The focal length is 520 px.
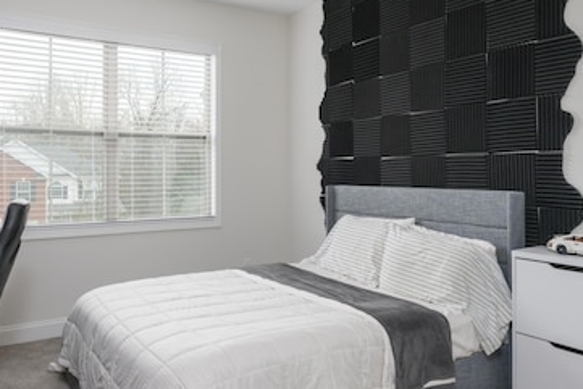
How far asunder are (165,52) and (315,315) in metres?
2.81

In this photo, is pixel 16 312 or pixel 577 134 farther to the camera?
pixel 16 312

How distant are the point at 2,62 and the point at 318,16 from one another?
8.52 feet

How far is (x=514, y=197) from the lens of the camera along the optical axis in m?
2.96

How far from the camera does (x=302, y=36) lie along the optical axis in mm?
4783

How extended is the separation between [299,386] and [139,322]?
0.77m

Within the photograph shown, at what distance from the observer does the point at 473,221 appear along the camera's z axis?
318cm

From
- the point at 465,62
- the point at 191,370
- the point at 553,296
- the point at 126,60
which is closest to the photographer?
the point at 191,370

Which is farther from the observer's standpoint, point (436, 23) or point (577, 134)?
point (436, 23)

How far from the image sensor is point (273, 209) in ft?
16.1

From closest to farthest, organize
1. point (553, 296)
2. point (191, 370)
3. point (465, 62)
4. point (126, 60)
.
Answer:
1. point (191, 370)
2. point (553, 296)
3. point (465, 62)
4. point (126, 60)

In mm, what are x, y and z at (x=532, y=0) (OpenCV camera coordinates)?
(1378, -1115, 2947)

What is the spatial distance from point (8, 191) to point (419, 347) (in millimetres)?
3005

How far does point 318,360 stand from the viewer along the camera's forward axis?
7.03ft

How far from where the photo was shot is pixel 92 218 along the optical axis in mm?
4006

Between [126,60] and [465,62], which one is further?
[126,60]

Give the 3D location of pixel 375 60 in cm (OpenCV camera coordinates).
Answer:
(66, -106, 402)

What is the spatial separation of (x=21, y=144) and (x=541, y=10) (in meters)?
3.55

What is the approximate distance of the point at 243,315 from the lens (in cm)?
241

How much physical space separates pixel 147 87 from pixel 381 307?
2.72 m

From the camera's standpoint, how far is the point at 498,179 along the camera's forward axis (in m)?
3.17

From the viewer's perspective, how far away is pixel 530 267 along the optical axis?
2.70 meters

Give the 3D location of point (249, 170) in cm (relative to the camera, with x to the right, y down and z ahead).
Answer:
(-39, -23, 474)
